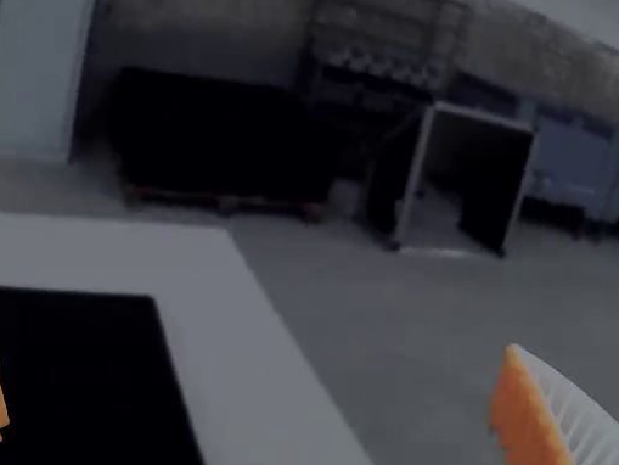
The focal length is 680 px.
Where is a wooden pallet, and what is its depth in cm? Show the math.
Position in the image: (225, 205)
Opposite edges: (124, 195), (324, 215)
Apparent size = √((324 − 124)² + (215 − 195)²) = 201 px
True size ≈ 98.5 cm
Distance from the camera = focal length × true size ÷ apparent size = 680 × 98.5 ÷ 201 = 333.2 cm
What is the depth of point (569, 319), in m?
2.868
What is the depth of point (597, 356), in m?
2.558
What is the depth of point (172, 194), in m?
3.202
